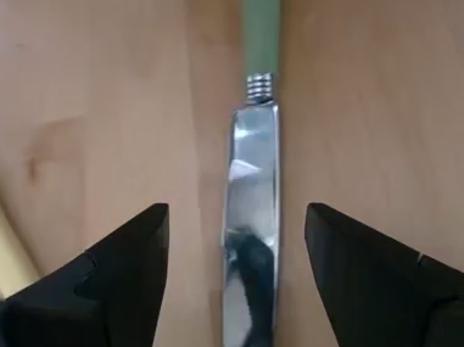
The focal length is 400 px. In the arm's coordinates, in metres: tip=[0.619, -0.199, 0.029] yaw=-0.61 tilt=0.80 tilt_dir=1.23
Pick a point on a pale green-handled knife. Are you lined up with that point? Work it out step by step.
Pale green-handled knife: pixel (252, 205)
Where the gripper would land if lowered vertically: (245, 234)
Offset right in the picture ≈ 0.002 m
Offset up in the picture ≈ 0.009 m
Picture right, in the arm's axes = (cos(yaw), sin(yaw)) = (cos(-0.61), sin(-0.61)) = (0.820, -0.573)
Picture up, in the arm's axes = (-sin(yaw), cos(yaw)) = (0.573, 0.820)
Move = offset right × picture right + offset up × picture up = 0.002 × (0.820, -0.573) + 0.009 × (0.573, 0.820) = (0.007, 0.006) m
Target = tip + move = (0.619, -0.199) + (0.007, 0.006) = (0.626, -0.193) m
Length of the move = √(0.007² + 0.006²) = 0.009 m
Lined up (within 0.02 m)? 0.009 < 0.02, so yes
